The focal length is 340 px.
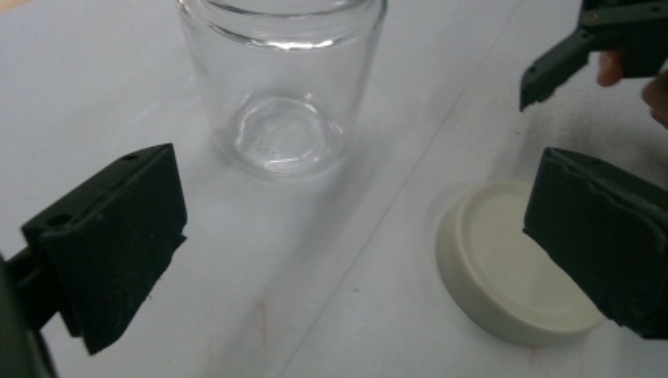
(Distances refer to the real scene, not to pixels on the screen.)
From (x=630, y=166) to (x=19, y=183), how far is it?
14.68 inches

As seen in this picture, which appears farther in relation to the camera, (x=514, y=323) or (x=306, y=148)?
(x=306, y=148)

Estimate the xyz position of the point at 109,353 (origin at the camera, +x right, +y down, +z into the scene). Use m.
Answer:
(-0.092, 0.067, 0.138)

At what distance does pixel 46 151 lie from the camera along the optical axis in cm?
18.4

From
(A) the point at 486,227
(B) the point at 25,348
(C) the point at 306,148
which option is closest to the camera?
(B) the point at 25,348

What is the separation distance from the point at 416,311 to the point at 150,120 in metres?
0.185

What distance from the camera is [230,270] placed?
0.534ft

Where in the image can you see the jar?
[281,87]

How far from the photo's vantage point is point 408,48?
0.908 feet

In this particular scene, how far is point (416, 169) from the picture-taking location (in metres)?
0.210

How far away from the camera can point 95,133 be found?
7.68 inches

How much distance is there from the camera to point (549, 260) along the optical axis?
0.543 ft

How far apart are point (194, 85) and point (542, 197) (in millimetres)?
214

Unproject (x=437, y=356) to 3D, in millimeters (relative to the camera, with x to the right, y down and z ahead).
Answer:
(46, 75, 153)

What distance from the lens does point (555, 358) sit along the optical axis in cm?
15.9

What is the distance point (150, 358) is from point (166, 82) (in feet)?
0.545

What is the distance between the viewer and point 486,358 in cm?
15.5

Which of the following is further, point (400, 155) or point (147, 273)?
point (400, 155)
